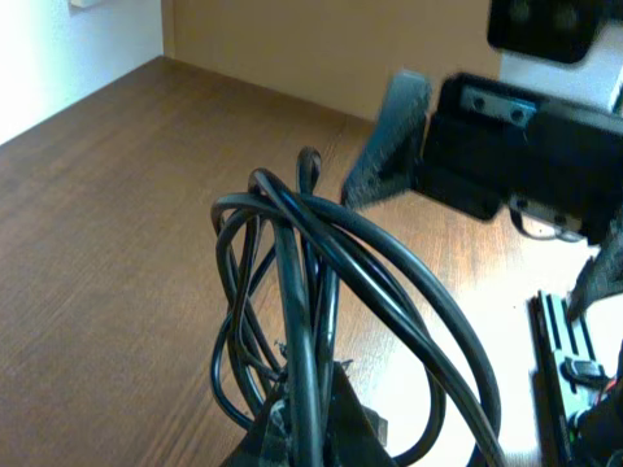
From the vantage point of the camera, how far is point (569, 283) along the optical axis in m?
0.59

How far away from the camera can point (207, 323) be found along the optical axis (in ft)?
1.42

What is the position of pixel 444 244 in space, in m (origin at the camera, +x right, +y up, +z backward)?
(0.190, -0.016, -0.596)

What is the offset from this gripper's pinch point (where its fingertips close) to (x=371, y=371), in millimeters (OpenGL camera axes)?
(60, -107, -332)

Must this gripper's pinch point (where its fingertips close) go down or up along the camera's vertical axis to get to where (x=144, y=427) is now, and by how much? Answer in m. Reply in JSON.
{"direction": "down", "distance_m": 0.127}

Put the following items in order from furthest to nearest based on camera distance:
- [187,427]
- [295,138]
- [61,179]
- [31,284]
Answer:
[295,138]
[61,179]
[31,284]
[187,427]

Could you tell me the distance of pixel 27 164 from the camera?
55.5 centimetres

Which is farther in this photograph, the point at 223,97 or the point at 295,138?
the point at 223,97

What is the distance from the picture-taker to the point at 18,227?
47.6cm

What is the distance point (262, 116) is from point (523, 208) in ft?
2.02

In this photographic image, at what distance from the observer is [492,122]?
0.21m

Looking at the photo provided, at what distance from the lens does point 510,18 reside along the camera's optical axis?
182mm

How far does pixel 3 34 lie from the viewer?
52.7 centimetres

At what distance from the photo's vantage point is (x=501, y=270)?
57.8 centimetres

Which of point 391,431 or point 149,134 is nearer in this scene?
point 391,431

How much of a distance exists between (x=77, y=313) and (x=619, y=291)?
1.428ft

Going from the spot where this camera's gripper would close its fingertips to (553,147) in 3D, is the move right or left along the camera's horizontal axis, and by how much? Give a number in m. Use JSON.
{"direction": "right", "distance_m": 0.112}

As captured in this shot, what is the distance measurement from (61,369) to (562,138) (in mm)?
414

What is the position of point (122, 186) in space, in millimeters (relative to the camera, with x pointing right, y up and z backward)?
(-248, 62, -559)

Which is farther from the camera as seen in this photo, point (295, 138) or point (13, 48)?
point (295, 138)

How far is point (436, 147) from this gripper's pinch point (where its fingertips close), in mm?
176

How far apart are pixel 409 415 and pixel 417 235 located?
0.27 meters

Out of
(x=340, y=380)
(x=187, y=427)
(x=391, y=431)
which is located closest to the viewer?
(x=340, y=380)

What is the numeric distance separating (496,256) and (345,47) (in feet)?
1.52

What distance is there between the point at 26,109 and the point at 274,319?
468mm

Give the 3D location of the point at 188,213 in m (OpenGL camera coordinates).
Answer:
(-0.157, 0.026, -0.544)

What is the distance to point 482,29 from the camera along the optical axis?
0.70 meters
